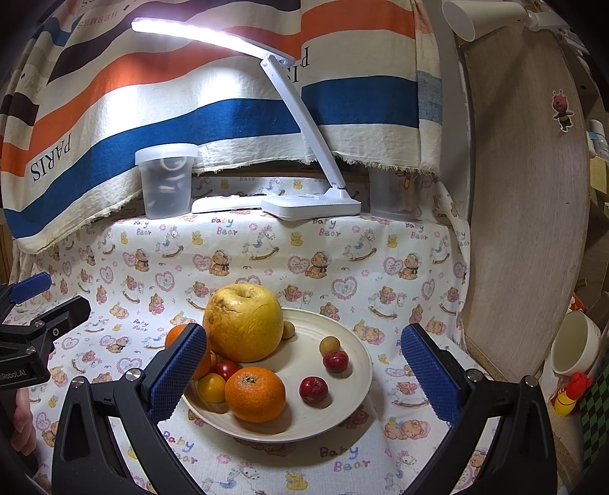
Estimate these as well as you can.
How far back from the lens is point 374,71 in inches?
8.0

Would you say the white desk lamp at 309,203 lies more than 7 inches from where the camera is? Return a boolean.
True

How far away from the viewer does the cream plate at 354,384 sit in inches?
7.9

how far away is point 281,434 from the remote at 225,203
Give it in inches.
12.0

